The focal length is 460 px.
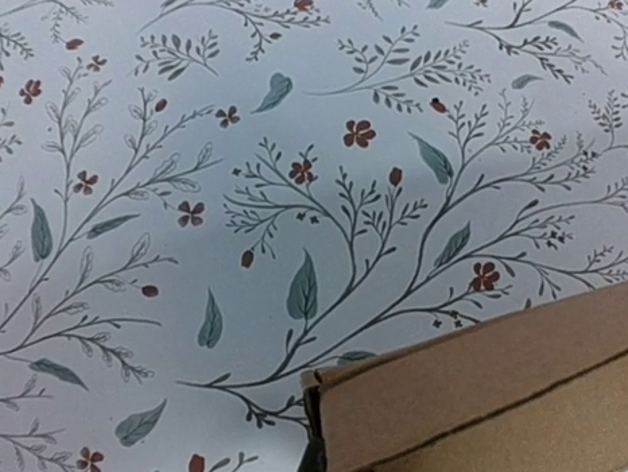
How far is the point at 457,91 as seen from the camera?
23.9 cm

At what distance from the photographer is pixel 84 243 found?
8.39 inches

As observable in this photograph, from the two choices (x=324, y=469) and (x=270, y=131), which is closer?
(x=324, y=469)

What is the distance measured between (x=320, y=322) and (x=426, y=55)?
160 millimetres

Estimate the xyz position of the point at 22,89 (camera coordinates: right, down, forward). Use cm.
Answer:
(-18.0, -8.8, 23.4)

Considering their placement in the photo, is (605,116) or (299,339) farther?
(605,116)

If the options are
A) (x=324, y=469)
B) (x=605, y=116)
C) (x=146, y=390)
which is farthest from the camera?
(x=605, y=116)

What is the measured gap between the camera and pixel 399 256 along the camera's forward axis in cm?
21.6

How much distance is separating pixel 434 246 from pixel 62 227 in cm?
18.9

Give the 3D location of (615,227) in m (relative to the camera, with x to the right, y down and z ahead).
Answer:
(0.171, -0.004, 0.223)

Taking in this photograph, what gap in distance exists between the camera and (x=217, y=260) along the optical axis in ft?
0.698

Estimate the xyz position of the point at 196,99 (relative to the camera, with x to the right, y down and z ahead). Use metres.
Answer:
(-0.064, -0.073, 0.233)

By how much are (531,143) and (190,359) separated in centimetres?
21.0

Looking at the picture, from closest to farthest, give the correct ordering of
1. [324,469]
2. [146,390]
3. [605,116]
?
[324,469], [146,390], [605,116]

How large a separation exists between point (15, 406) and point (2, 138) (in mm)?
151

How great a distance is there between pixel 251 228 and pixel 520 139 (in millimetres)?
153

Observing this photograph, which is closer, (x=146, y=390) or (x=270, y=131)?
(x=146, y=390)

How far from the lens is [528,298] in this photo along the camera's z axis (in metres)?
0.212

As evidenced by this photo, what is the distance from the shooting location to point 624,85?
0.810 ft

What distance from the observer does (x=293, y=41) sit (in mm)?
243

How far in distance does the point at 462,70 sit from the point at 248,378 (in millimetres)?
201

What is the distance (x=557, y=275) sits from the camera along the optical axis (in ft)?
0.707

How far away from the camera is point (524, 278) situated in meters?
0.215
